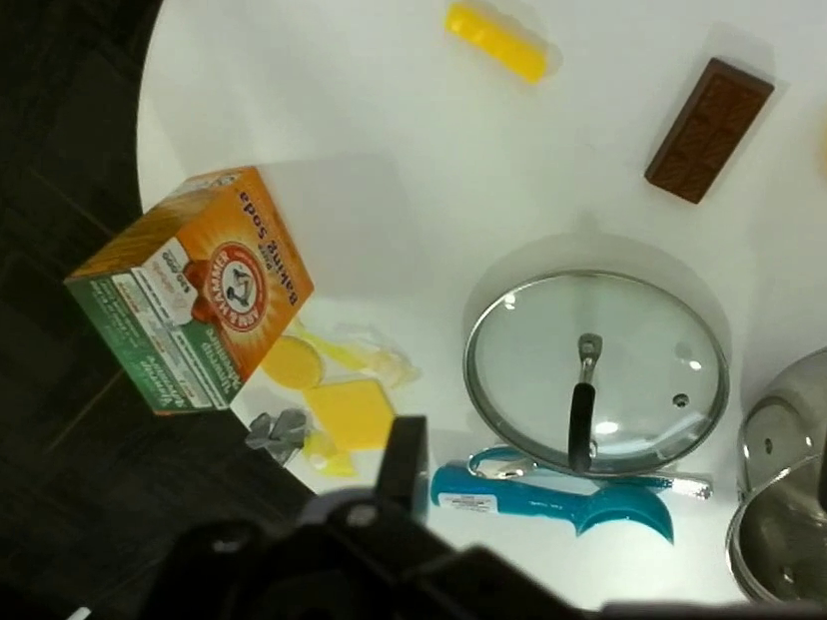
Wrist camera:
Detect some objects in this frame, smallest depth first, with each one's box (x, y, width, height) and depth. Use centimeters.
yellow plastic stick: [445, 2, 102, 82], 36.1 cm
orange baking soda box: [66, 167, 247, 246], 36.9 cm
glass pot lid: [464, 272, 264, 204], 45.3 cm
yellow toy egg: [261, 335, 63, 55], 53.0 cm
blue ice cream scoop: [429, 447, 244, 96], 54.9 cm
yellow square toy cheese: [303, 379, 91, 72], 55.4 cm

